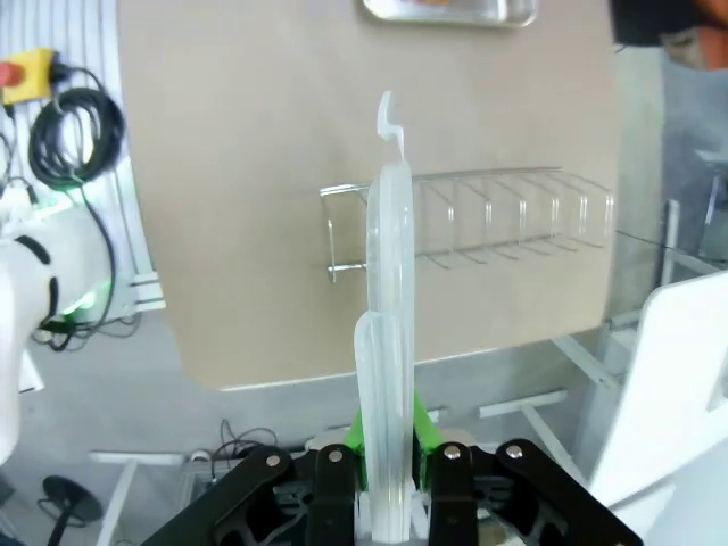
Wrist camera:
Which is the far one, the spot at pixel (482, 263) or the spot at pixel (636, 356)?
spot at pixel (636, 356)
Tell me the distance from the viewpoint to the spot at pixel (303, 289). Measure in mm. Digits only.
453
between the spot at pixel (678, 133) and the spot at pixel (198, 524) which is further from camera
spot at pixel (678, 133)
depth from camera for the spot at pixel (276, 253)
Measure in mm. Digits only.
438
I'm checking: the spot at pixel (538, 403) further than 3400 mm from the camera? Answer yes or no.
No
